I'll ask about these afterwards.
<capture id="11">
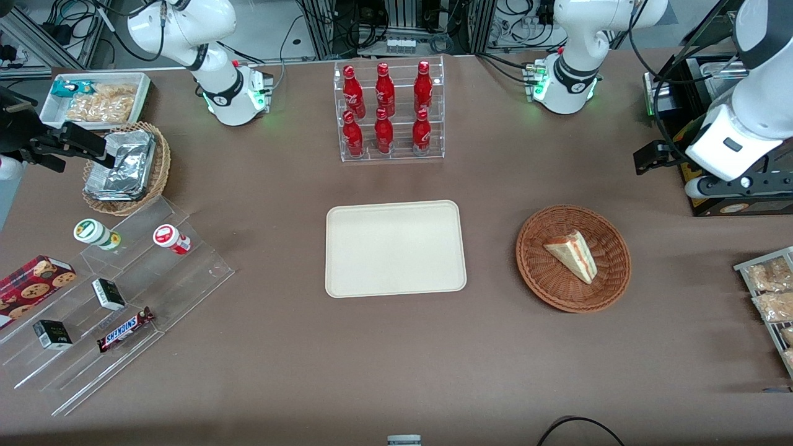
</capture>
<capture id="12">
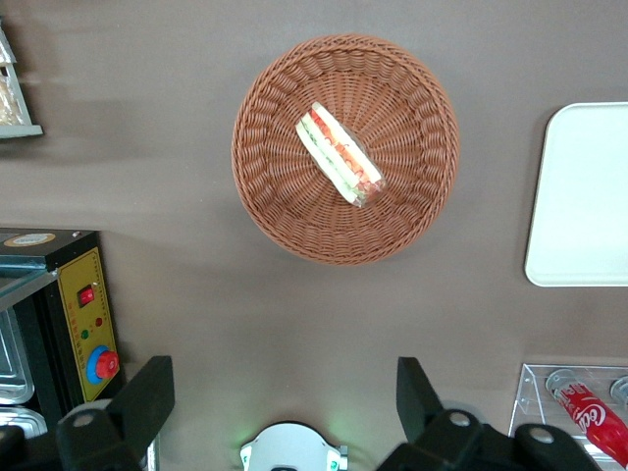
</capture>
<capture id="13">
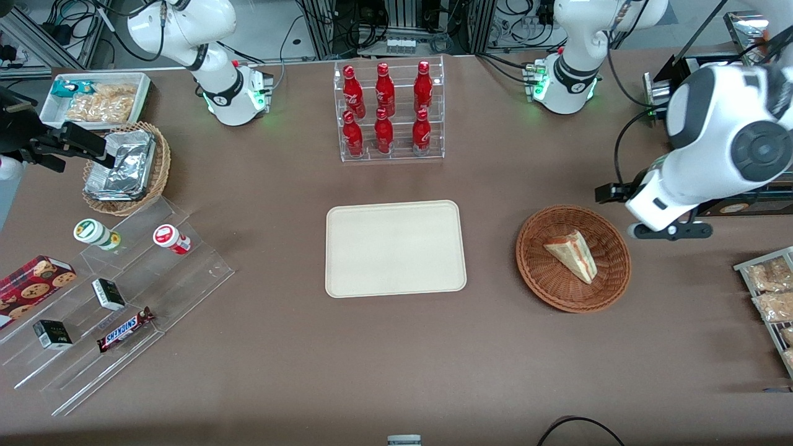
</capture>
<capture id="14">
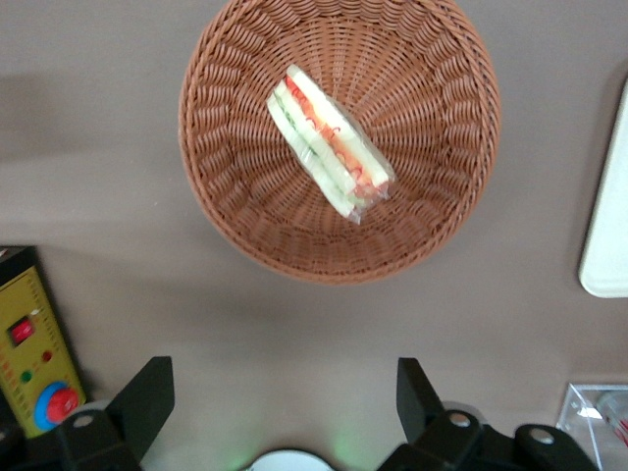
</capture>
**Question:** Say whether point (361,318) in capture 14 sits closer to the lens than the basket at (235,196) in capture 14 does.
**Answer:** no

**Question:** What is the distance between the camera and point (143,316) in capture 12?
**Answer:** The depth is 64.6 cm.

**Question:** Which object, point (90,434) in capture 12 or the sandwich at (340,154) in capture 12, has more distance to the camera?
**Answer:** I think the sandwich at (340,154) in capture 12.

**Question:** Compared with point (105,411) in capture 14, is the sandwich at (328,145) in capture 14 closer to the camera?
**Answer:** no

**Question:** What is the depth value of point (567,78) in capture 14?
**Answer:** Somewhere near 36.3 cm.

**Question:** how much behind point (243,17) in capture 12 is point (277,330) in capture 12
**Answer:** Roughly 14.6 cm.

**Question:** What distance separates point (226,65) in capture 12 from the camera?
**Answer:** Close to 51.5 cm.

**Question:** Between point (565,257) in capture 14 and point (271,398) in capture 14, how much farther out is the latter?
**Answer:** 12.2 cm farther.

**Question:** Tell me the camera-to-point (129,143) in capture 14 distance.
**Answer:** It's about 41.6 cm away.

